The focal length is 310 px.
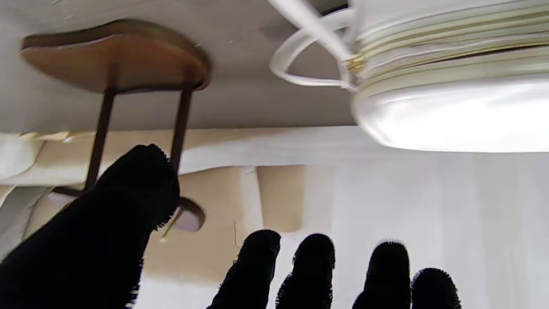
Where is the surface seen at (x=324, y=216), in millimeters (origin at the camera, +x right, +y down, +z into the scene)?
(75, 95, 457)

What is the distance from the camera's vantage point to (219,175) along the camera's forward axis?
54.2cm

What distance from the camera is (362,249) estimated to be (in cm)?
42.4

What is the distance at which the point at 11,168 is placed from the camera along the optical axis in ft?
2.532

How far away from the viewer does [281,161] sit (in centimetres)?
51.0

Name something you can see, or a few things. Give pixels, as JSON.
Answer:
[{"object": "white bag", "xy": [498, 64]}]

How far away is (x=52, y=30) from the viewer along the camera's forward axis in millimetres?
326

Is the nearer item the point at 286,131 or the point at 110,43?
the point at 110,43

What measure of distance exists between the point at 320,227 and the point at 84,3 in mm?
384

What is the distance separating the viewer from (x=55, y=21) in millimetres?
311

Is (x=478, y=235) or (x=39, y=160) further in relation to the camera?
(x=39, y=160)

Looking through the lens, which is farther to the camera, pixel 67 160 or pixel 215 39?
pixel 67 160

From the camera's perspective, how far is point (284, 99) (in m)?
0.428

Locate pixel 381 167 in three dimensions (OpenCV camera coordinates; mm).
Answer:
(161, 20, 454)

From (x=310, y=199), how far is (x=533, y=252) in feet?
0.966

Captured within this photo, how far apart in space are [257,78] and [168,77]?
0.359ft

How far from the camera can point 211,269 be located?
0.487m

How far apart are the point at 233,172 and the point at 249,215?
0.285 feet
